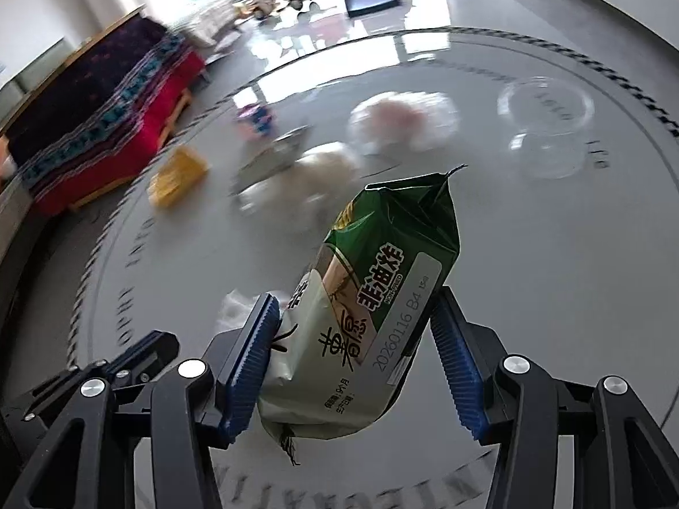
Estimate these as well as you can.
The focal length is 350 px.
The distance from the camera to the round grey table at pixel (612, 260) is 20.9 cm.
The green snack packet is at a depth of 10.0 cm.
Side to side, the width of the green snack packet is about 4.0 cm.
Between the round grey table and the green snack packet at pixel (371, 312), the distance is 21.5 cm.
